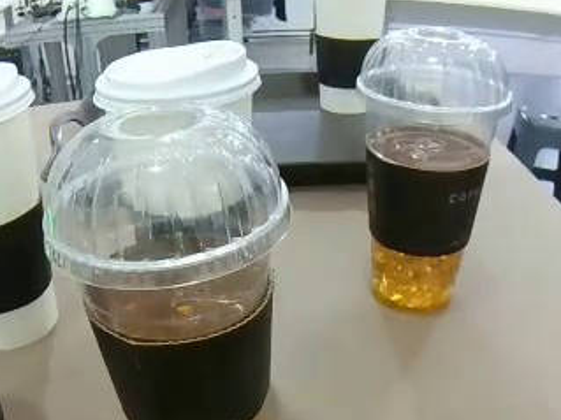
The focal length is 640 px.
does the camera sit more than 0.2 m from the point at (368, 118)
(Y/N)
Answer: Y
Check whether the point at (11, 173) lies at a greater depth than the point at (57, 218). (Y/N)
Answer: Y
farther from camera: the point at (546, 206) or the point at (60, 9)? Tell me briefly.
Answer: The point at (60, 9) is more distant.
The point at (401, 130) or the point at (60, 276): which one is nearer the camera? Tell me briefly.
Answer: The point at (401, 130) is closer.
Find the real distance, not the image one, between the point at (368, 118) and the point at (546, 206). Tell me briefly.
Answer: I'd say 0.272 m.
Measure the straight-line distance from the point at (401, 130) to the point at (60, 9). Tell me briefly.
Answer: roughly 2.259 m
